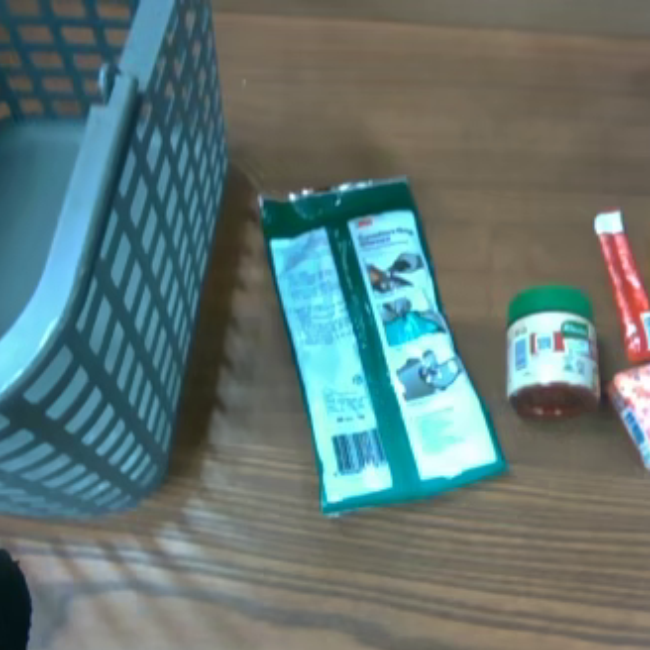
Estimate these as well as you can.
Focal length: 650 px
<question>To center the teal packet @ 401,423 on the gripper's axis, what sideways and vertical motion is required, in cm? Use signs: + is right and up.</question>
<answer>(0.7, -18.5)</answer>
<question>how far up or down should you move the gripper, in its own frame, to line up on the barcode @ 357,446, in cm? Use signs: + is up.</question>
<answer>-19.6</answer>
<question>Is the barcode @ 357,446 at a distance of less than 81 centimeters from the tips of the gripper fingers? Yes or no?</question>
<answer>yes</answer>
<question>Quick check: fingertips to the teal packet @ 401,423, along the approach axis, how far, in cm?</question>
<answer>34.2</answer>
